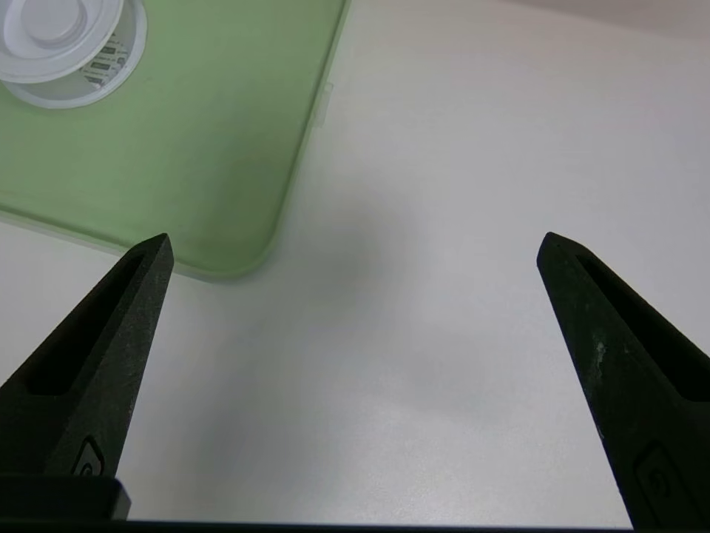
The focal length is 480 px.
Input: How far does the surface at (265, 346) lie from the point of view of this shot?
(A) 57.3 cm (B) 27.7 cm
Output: (B)
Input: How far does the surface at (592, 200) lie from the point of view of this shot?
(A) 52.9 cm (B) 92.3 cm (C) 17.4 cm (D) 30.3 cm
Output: (D)
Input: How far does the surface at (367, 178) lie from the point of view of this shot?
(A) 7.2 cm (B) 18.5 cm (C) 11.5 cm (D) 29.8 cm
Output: (D)
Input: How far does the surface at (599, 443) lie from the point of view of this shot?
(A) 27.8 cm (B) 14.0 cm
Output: (A)
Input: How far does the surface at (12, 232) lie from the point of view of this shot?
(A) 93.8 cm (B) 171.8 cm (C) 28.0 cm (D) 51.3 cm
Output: (C)
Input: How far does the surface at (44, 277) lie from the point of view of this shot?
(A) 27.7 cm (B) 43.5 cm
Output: (A)
